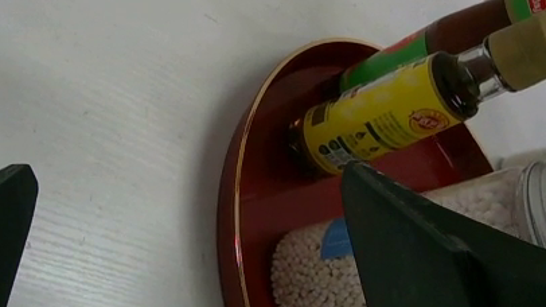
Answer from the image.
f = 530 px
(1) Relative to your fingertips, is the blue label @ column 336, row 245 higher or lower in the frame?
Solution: Lower
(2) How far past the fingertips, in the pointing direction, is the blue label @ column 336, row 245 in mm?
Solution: 31 mm
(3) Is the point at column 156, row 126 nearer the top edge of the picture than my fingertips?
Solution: Yes
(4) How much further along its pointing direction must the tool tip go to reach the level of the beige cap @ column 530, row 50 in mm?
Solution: 81 mm
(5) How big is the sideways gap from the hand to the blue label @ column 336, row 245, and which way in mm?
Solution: Right by 69 mm
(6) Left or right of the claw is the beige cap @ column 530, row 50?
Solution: Right
